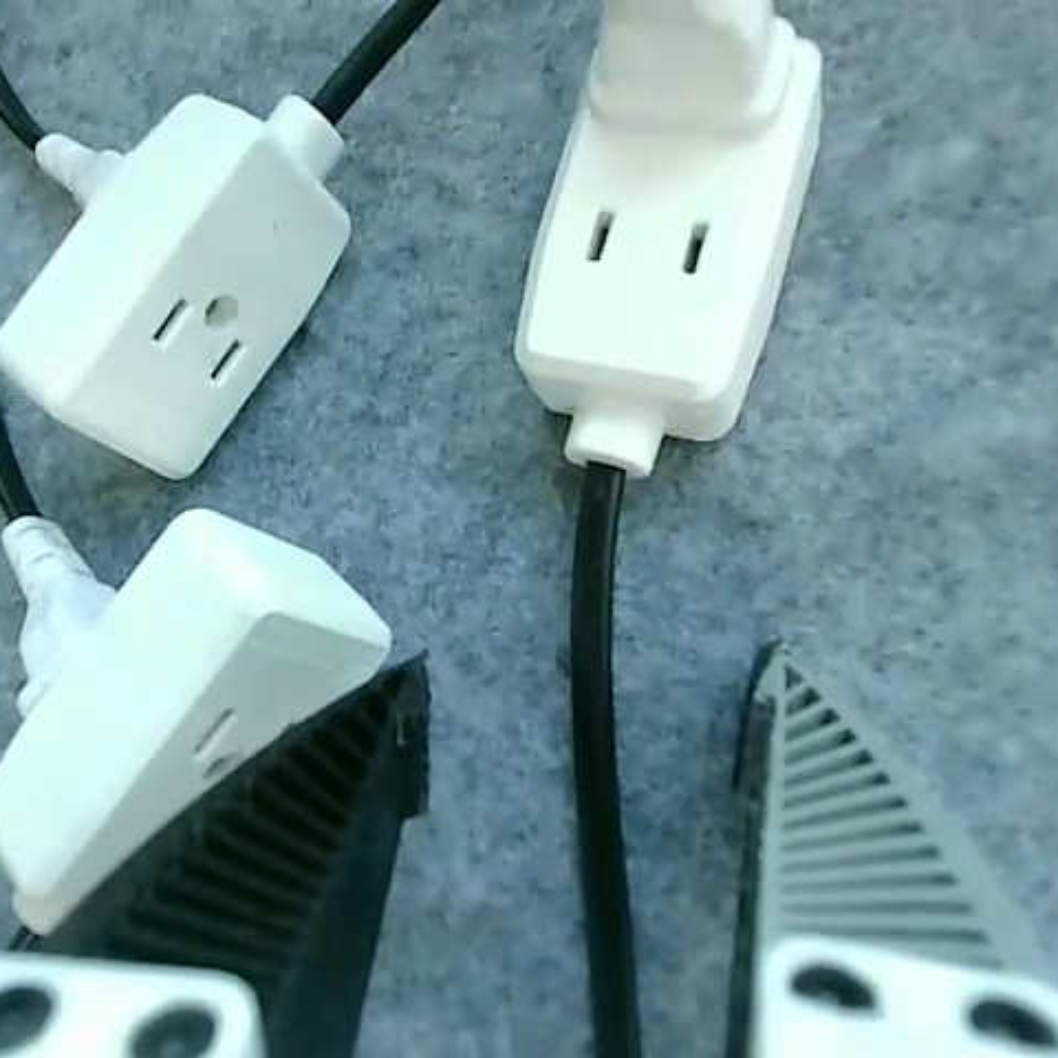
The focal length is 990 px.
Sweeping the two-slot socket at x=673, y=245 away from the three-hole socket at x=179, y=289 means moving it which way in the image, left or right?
right
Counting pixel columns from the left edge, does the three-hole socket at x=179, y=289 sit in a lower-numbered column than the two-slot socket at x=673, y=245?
yes
